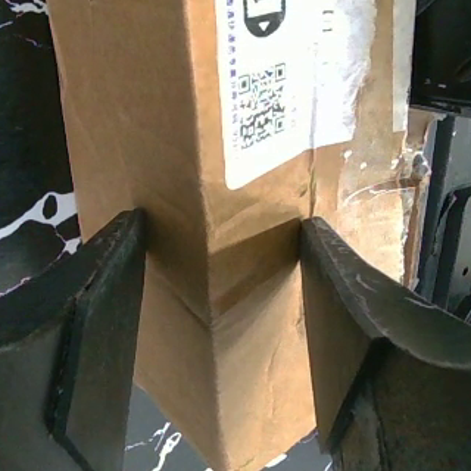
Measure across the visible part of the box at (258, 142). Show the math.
Real size ≈ 9.2 cm
Edge pixels: (68, 142), (404, 142)
Apparent size = 404 - 68 = 336 px
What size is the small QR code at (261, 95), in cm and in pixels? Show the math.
Real size ≈ 1.5 cm
Edge pixels: (261, 71), (261, 140)
Apparent size = 140 - 71 = 69 px
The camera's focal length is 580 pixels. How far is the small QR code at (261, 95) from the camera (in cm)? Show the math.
Distance from the camera = focal length · real size / apparent size = 580 · 1.5 / 69 = 12.6 cm
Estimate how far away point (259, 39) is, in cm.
11.5
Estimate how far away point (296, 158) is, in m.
0.134
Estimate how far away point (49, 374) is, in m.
0.067
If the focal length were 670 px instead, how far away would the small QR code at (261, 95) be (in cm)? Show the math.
Distance from the camera = focal length · real size / apparent size = 670 · 1.5 / 69 = 14.6 cm
